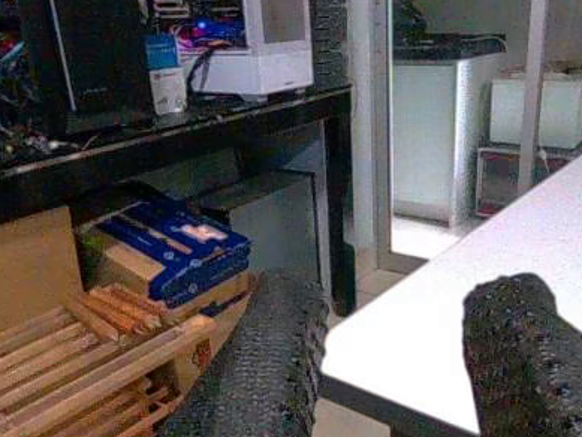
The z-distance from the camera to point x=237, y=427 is 63 millimetres.
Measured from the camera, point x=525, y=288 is 89 millimetres away.
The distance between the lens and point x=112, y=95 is 1096 millimetres.
